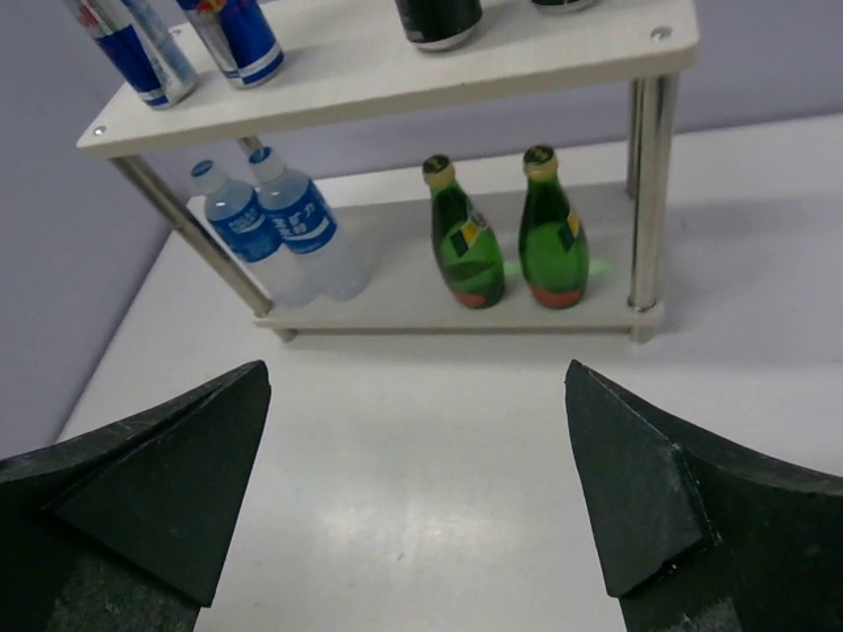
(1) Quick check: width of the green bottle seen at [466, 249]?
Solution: 5.5 cm
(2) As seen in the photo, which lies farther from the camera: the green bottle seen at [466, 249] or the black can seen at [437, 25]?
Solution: the green bottle
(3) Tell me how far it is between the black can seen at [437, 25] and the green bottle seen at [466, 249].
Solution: 20.7 cm
